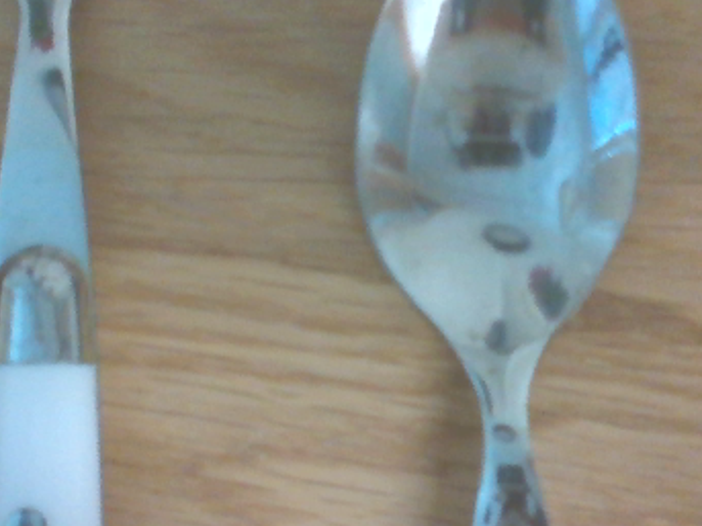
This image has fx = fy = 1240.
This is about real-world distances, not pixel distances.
Please give distance of the spot at pixel 516,289 from the spot at pixel 467,44. No need to be exact. Say it as you would aloud.
Answer: thirty millimetres
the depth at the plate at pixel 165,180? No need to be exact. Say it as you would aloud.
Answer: not found
what depth is the spoon at pixel 500,230 at
No need to be exact. Say it as you would aloud.
Answer: one hundred forty-seven millimetres
